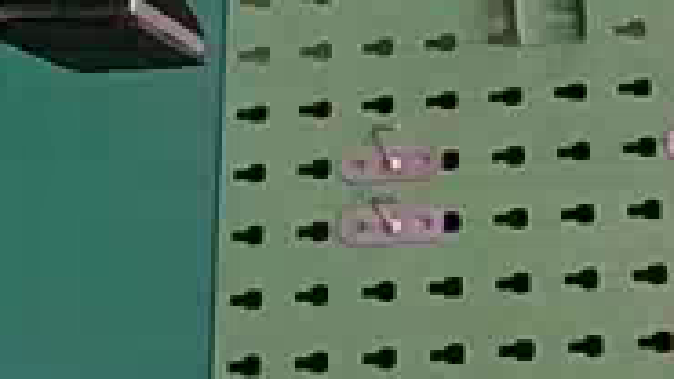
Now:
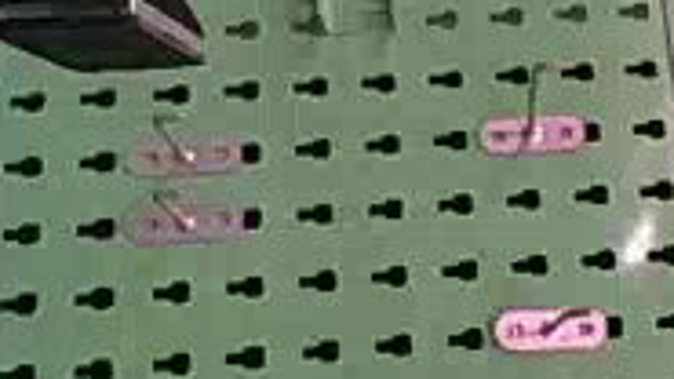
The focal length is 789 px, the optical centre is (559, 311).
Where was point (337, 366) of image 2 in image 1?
[531, 364]
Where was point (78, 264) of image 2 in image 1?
[297, 263]
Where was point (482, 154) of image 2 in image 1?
[671, 161]
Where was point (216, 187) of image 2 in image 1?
[420, 192]
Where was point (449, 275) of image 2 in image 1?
[639, 278]
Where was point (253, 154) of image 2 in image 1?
[452, 161]
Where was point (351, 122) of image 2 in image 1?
[544, 130]
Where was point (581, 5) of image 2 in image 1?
out of view
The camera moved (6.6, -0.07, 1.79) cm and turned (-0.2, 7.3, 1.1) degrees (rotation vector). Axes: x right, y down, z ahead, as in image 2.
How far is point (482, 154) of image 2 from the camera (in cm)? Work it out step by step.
Same point in image 1: (671, 161)
Lens distortion: small
With the camera's turn undone = (671, 161) rotated by (0.2, -7.3, -1.1) degrees = (567, 158)
Shift in x = 567 - 482 = 85 px
Pixels from centre = 567 - 559 = 8 px
Depth = (focal length · move right - pixels from centre · move ahead) / shift = (789 · 6.6 - 8 · 1.79) / 85 = (5207.4 - 14.32) / 85 = 5193.08 / 85 = 61.1 cm
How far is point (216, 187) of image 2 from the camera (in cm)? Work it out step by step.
Same point in image 1: (420, 192)
Lens distortion: small
With the camera's turn undone = (420, 192) rotated by (0.2, -7.3, -1.1) degrees = (311, 189)
Shift in x = 311 - 216 = 95 px
Pixels from centre = 311 - 559 = -248 px
Depth = (focal length · move right - pixels from centre · move ahead) / shift = (789 · 6.6 - (-248) · 1.79) / 95 = (5207.4 - (-443.92)) / 95 = 5651.32 / 95 = 59.5 cm
